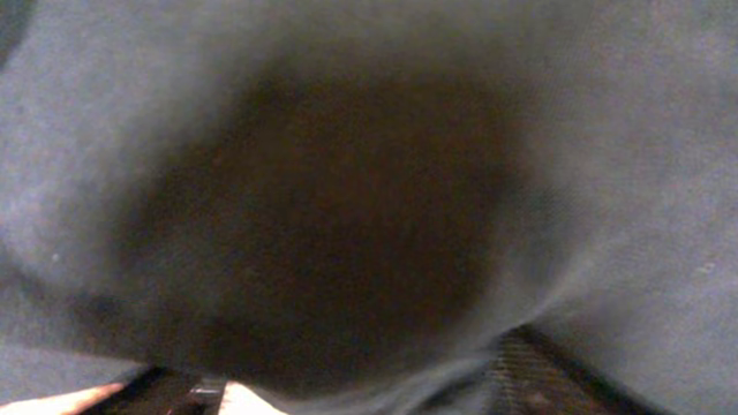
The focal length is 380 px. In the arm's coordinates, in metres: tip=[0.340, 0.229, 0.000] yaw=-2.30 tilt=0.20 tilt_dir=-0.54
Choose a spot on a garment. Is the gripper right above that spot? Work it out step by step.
Garment: pixel (196, 185)
Spot straight below the gripper: (366, 324)
Gap right in the picture ≈ -0.045 m
Gap up in the picture ≈ 0.039 m
Picture right, in the arm's axes = (cos(yaw), sin(yaw)) = (cos(-2.30), sin(-2.30)) = (-0.666, -0.746)
Picture up, in the arm's axes = (-sin(yaw), cos(yaw)) = (0.746, -0.666)
Move = gap right × picture right + gap up × picture up = -0.045 × (-0.666, -0.746) + 0.039 × (0.746, -0.666) = (0.059, 0.008) m
Target = tip + move = (0.340, 0.229) + (0.059, 0.008) = (0.399, 0.237) m
Length of the move = √(0.059² + 0.008²) = 0.060 m
Lined up (within 0.02 m)? 0.060 ≥ 0.02, so no
